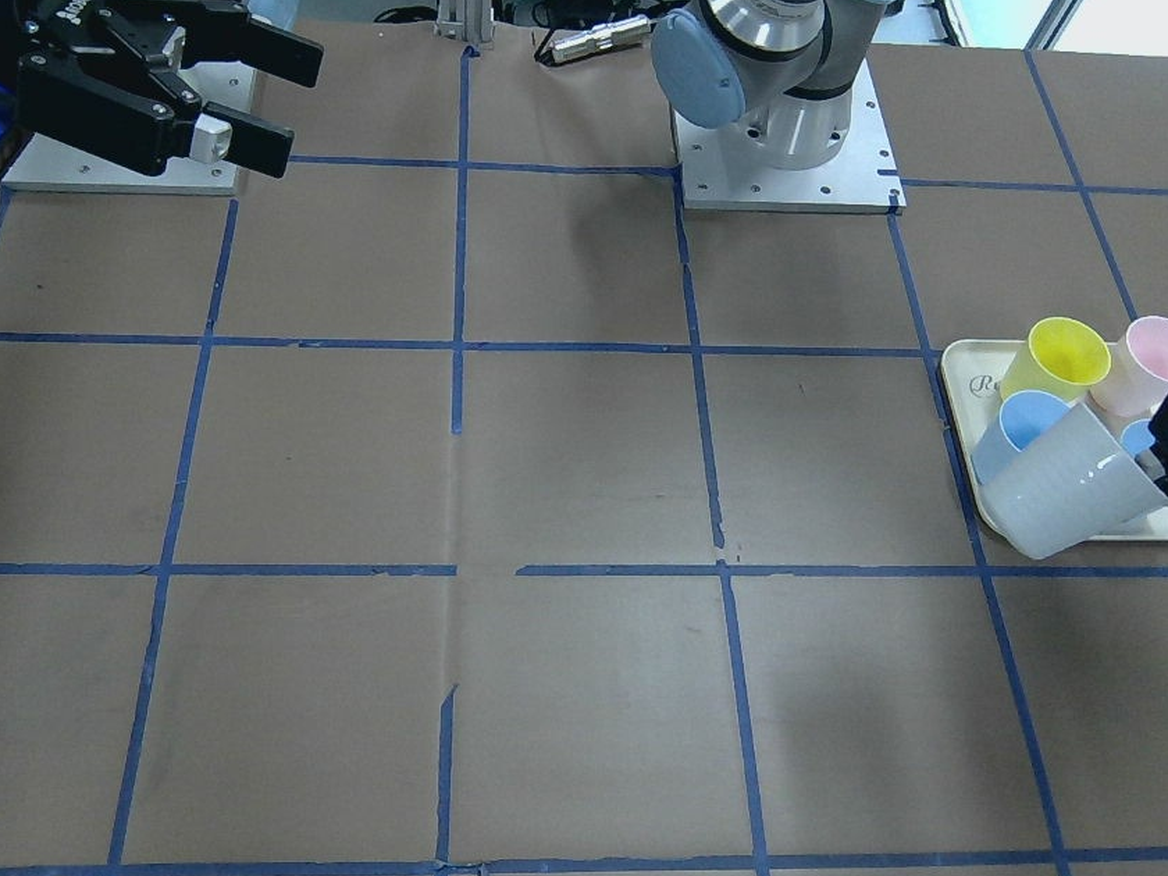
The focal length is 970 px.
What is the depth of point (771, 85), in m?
0.921
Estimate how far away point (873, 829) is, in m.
0.764
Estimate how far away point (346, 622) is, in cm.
82.7
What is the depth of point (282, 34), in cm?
47.7
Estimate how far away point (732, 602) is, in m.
0.848
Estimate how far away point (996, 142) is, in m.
1.151
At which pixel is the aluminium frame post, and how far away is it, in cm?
(466, 11), 116.0 cm
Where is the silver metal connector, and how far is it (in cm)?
(605, 35), 117.2 cm
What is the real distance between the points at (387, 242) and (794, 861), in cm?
69.9
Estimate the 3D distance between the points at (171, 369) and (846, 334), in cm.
67.7
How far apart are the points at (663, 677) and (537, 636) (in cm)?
11.1
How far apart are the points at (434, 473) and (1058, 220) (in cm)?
76.5
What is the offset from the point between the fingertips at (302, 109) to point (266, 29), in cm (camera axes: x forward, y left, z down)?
1.7, 2.2, -4.5
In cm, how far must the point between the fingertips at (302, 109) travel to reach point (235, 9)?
6.7
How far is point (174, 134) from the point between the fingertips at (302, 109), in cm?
8.0
